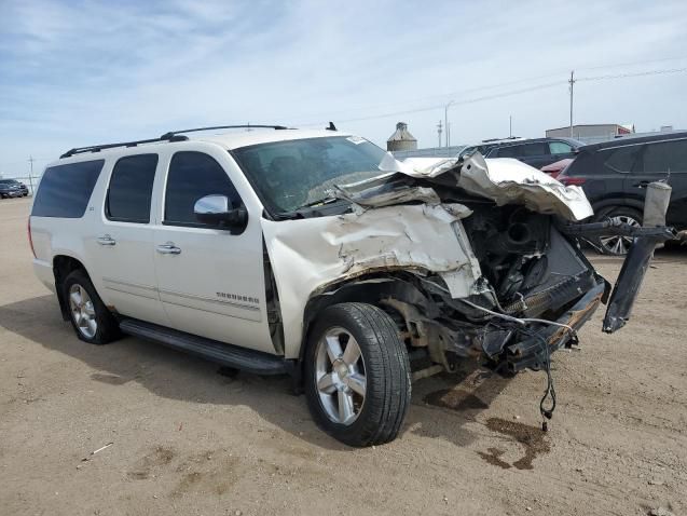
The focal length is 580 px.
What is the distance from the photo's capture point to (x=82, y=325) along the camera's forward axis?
20.7 feet

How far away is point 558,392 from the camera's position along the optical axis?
4.12 meters

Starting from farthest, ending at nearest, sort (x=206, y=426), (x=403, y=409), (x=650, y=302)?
1. (x=650, y=302)
2. (x=206, y=426)
3. (x=403, y=409)

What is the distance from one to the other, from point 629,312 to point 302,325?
2.02 m

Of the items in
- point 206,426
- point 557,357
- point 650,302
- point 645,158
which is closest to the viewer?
point 206,426

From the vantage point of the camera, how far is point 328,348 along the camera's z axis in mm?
3699

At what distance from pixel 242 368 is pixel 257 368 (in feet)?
0.53

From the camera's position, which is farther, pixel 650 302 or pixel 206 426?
pixel 650 302

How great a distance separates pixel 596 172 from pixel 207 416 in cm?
714

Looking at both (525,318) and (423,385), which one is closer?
(525,318)

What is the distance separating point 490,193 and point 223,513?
7.69ft

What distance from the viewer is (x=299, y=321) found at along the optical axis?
385 cm

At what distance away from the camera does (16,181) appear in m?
44.0

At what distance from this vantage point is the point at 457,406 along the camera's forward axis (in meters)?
4.01

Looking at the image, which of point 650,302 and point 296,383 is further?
point 650,302

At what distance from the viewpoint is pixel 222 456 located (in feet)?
11.8

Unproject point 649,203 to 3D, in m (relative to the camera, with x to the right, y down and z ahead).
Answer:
(1.85, -0.33, 3.50)

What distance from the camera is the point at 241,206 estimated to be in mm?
4091

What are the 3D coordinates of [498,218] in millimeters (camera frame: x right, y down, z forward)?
(1071, -271, 4007)

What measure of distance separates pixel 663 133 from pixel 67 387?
8.36 m

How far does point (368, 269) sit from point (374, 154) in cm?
176

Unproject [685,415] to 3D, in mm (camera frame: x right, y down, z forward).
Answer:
(2149, 987, 3652)

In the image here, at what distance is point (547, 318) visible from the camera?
3770mm
